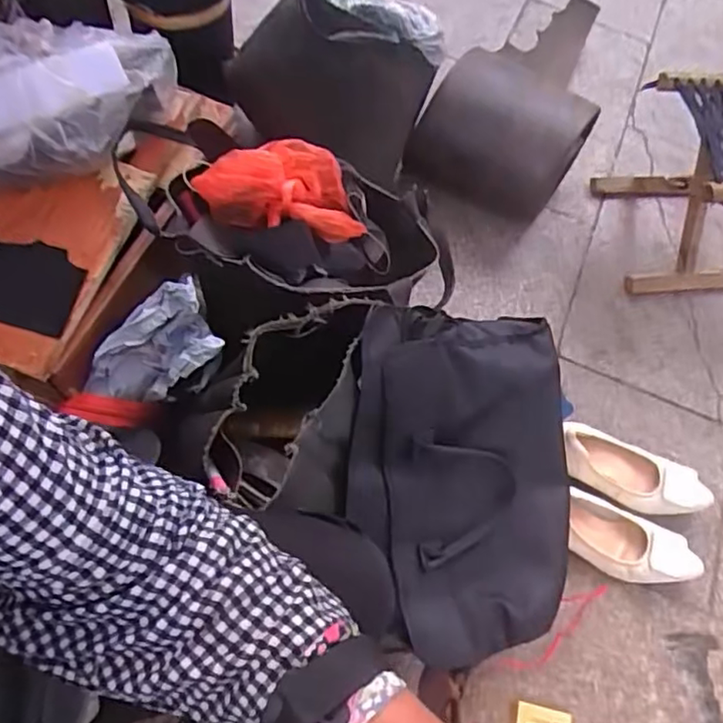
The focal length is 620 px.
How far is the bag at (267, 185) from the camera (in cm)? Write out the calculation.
Edge pixels: (189, 184), (352, 212)
Actual size ≈ 21.5 cm
Size in the image = √((352 − 189)² + (212 − 184)²) = 165 px
Depth = focal length × actual size ÷ size in the image = 620 × 21.5 ÷ 165 = 80.8 cm
